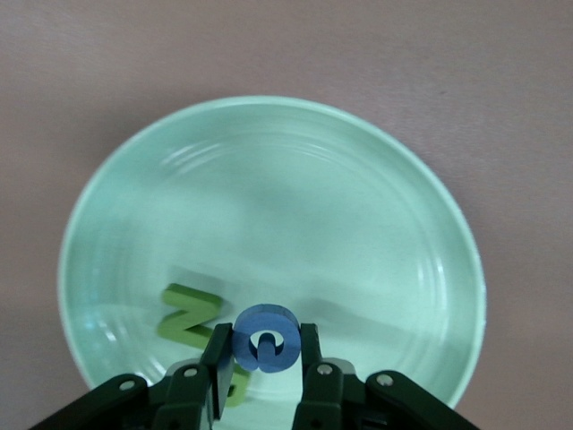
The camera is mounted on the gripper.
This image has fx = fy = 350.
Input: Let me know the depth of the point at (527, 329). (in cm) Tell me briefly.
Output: Approximately 17.4 cm.
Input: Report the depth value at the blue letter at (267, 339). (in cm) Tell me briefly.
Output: 14.6 cm.
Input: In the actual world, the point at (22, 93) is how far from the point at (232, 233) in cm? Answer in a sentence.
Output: My estimate is 12.7 cm.
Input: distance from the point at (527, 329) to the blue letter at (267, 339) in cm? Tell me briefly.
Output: ~13.3 cm
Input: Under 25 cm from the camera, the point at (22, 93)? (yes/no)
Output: yes
